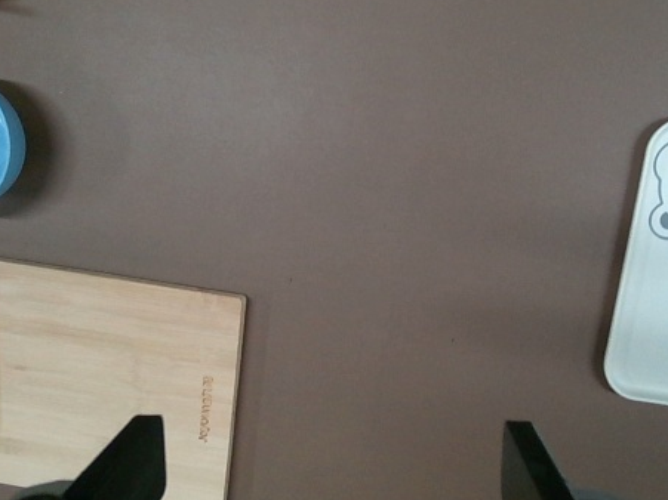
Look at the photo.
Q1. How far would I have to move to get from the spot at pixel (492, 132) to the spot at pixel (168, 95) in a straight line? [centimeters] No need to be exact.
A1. 31

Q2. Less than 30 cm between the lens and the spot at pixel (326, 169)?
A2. No.

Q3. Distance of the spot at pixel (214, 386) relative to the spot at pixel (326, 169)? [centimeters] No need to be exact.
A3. 24

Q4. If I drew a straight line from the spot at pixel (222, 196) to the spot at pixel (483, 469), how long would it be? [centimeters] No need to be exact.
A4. 37

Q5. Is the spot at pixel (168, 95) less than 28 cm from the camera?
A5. No.

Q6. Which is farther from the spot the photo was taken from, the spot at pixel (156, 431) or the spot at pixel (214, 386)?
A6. spot at pixel (214, 386)

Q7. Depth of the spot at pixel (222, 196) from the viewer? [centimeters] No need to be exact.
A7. 56

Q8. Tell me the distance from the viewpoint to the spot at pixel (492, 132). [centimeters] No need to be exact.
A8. 52

